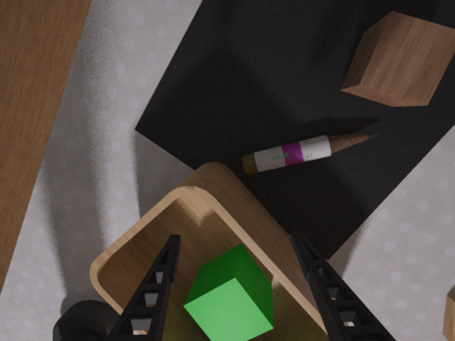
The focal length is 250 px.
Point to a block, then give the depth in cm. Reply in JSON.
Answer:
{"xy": [400, 61], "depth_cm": 15.3}

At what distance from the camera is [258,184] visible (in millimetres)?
228

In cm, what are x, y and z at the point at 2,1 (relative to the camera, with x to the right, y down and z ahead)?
(-94.0, -70.8, 104.4)

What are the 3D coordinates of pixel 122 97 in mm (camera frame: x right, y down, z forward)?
(-97, -67, 229)

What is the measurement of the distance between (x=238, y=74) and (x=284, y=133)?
63 millimetres

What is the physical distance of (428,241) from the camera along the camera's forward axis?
219mm

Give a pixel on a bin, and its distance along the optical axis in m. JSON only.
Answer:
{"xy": [206, 247], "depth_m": 0.247}

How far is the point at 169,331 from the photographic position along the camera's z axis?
0.667 feet

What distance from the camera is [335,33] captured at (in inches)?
7.56

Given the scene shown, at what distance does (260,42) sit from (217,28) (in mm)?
37

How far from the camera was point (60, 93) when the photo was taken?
1100mm

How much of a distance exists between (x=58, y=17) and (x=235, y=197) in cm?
127.1

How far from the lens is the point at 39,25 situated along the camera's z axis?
104.6cm

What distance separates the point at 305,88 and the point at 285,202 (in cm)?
10.0

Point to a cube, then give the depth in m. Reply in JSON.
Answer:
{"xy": [232, 298], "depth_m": 0.195}

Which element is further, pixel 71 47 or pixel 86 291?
pixel 71 47

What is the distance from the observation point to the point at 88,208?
261 millimetres

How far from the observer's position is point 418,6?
18.1 cm

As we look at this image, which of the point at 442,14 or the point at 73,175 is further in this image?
the point at 73,175

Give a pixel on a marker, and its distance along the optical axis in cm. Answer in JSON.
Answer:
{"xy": [300, 151], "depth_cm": 19.9}

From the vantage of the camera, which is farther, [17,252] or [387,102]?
[17,252]
